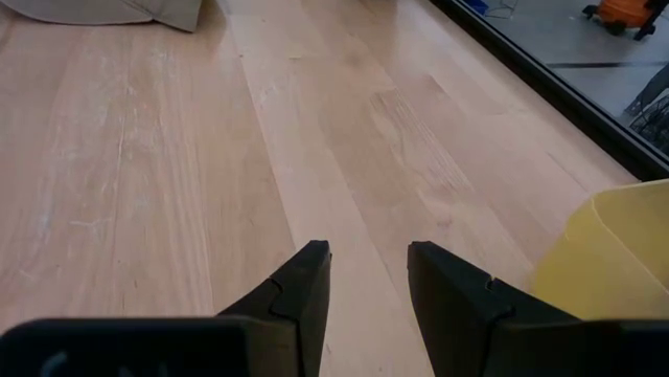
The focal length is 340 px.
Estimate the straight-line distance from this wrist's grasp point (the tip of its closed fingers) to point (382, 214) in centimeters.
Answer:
11.4

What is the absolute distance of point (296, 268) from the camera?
0.263 ft

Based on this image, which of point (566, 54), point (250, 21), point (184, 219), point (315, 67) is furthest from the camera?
point (566, 54)

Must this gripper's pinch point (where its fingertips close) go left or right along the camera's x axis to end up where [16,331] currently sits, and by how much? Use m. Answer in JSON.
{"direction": "left", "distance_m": 0.044}

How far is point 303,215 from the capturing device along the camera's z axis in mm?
211

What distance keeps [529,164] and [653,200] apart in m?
0.101

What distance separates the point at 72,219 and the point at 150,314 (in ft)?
0.250

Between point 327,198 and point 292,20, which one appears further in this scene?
point 292,20

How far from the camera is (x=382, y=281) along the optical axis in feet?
0.619

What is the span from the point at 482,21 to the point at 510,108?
0.163 metres

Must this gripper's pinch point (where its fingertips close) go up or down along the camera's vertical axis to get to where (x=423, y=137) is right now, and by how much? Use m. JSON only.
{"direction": "up", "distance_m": 0.061}

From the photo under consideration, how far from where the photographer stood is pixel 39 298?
0.157 m

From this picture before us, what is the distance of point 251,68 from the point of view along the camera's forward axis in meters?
0.312

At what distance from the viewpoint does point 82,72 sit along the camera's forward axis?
0.271 m

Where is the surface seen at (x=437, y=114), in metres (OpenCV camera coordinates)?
(0.092, -0.067, 0.306)

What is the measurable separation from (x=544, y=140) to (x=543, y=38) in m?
2.877

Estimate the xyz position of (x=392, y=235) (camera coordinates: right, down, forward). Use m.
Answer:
(0.035, 0.028, 0.211)

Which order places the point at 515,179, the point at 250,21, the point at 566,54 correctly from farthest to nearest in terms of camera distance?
the point at 566,54, the point at 250,21, the point at 515,179

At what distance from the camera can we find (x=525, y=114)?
32.8 centimetres

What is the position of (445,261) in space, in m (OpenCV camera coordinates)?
(0.028, 0.018, 0.086)

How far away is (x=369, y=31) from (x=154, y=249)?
33.8cm

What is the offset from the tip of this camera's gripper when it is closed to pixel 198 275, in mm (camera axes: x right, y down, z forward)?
(-82, 26, 66)

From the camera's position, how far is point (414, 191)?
0.239 meters

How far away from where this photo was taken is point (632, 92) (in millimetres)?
2142

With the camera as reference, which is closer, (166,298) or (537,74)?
(166,298)

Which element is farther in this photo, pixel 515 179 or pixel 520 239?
pixel 515 179

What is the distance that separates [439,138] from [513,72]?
177 millimetres
